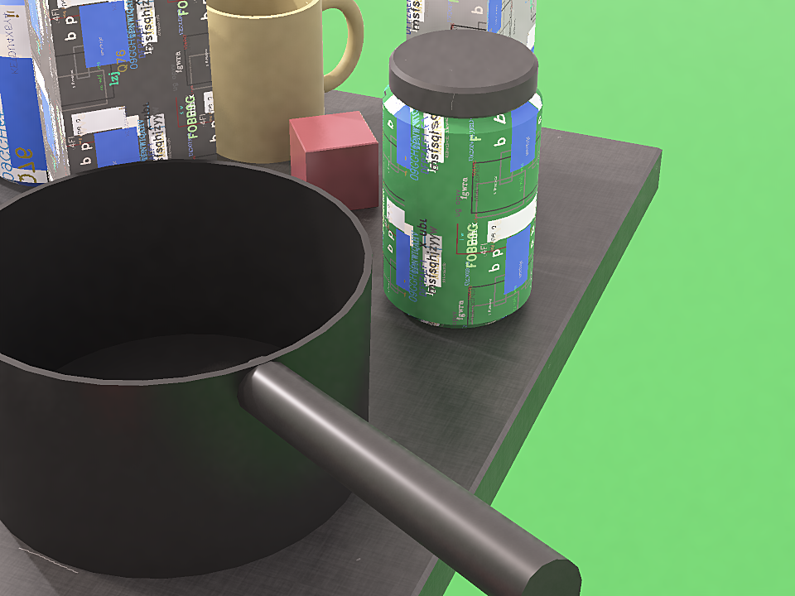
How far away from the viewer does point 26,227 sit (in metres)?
0.656

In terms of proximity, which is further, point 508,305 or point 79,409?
point 508,305

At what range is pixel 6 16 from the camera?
790 mm

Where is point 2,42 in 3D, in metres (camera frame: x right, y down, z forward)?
(-0.207, -0.134, 0.798)

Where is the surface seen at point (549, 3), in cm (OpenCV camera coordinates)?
(31.5, -61.1, 315.8)

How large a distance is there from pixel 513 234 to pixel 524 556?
30.6 cm

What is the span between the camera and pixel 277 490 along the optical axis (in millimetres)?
586

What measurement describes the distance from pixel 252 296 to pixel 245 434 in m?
0.154

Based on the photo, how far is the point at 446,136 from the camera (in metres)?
0.673

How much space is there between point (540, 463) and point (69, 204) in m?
1.304

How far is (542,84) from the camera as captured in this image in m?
2.833

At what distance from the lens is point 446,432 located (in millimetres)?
668

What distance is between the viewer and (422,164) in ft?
2.249

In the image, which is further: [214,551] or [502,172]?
[502,172]

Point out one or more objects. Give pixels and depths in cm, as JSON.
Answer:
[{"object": "mug", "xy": [272, 70], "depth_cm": 84.5}, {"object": "jar", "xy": [460, 176], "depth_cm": 68.3}]

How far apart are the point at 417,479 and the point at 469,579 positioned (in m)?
0.039

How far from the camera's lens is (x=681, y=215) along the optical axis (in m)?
2.425

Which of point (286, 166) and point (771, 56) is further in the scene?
point (771, 56)
